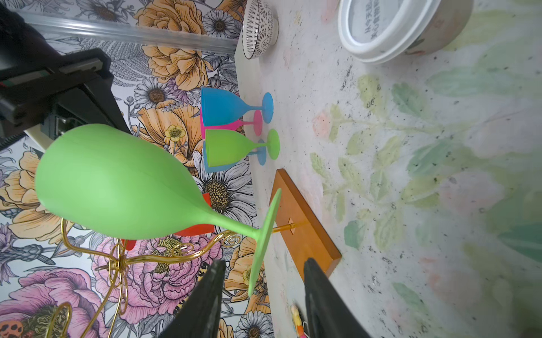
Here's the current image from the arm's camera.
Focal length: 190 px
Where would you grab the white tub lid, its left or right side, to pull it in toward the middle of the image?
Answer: left
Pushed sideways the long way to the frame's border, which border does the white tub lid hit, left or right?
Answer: left
